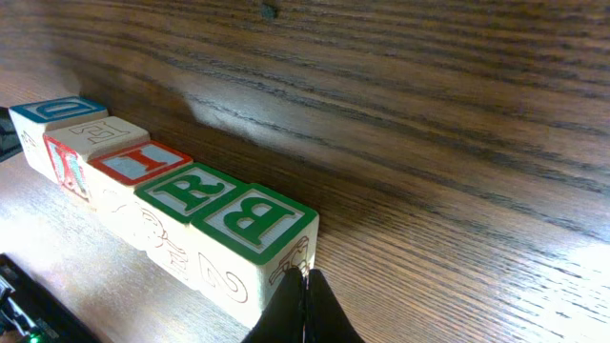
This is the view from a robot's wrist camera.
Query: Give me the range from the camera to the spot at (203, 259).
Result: The depth is 9.3 centimeters.
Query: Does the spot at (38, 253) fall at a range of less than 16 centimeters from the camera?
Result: No
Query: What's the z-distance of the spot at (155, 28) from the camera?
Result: Looks like 11.3 centimeters.
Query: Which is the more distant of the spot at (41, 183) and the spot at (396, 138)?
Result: The spot at (41, 183), I'd say.
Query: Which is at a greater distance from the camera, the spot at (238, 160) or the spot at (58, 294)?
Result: The spot at (58, 294), it's more distant.
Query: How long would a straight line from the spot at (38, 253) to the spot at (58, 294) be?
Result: ~6.1 centimeters
